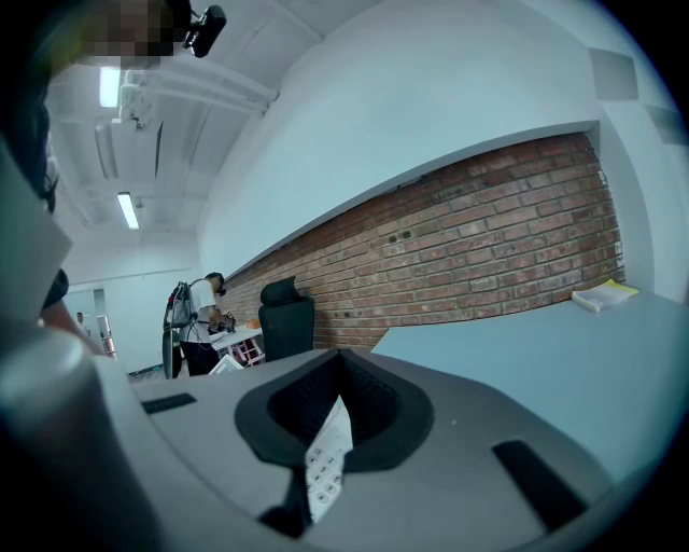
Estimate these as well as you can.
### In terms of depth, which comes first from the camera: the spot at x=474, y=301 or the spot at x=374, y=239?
The spot at x=474, y=301

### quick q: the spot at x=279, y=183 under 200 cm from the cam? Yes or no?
Yes

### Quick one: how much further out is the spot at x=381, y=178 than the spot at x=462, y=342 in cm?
15.2 cm

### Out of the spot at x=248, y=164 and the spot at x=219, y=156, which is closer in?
The spot at x=248, y=164

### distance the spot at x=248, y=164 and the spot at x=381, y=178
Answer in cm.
145.2 cm

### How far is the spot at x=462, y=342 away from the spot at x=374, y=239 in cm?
60.3 cm

